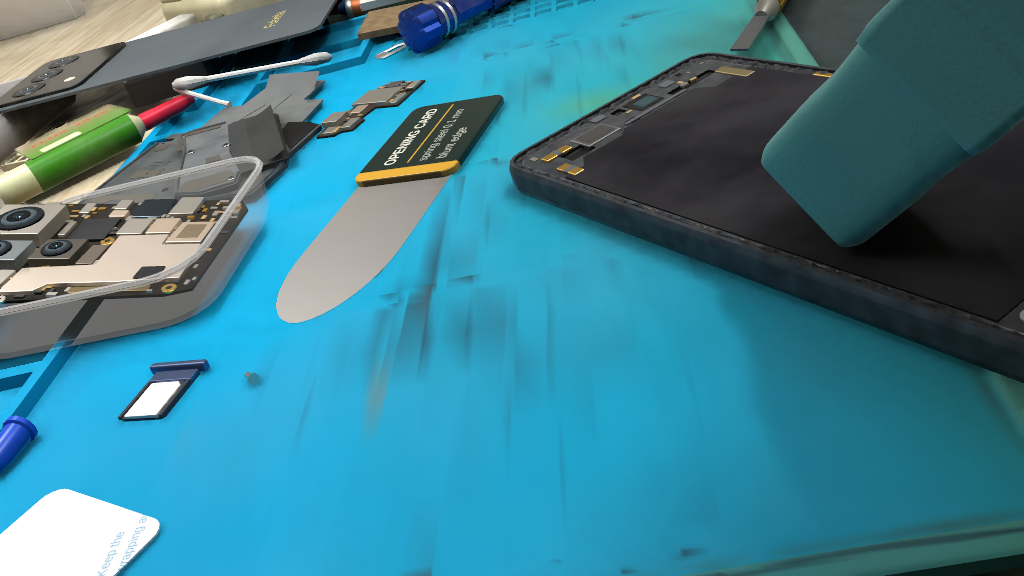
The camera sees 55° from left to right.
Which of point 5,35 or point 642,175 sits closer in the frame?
point 642,175

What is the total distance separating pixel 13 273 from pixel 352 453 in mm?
128

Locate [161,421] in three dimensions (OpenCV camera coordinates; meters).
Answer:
(-0.075, 0.029, 0.210)

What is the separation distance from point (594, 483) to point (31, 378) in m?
0.152

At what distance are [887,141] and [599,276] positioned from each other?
7.1 cm

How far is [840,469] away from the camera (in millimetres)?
146

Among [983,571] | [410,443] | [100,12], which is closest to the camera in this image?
[983,571]

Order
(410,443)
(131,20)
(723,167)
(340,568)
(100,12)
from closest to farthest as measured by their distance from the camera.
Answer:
(340,568)
(410,443)
(723,167)
(131,20)
(100,12)

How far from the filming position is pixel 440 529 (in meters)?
0.158

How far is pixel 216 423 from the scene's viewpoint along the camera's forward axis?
0.668 ft

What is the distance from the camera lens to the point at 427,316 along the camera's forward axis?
21.7cm

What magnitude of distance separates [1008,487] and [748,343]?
52mm

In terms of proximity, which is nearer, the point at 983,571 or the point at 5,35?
the point at 983,571

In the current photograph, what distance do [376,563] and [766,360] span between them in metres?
0.075

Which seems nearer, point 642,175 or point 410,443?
point 410,443

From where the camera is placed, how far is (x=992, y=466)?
138 mm

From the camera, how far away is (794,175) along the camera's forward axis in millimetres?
175

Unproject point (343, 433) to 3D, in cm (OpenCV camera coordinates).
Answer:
(-3.2, 2.8, 18.8)

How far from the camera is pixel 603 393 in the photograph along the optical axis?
0.176m

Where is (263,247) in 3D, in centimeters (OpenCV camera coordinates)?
(-6.9, -1.1, 27.3)

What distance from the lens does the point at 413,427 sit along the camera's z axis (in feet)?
0.602

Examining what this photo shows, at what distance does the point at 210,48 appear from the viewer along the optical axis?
435 millimetres
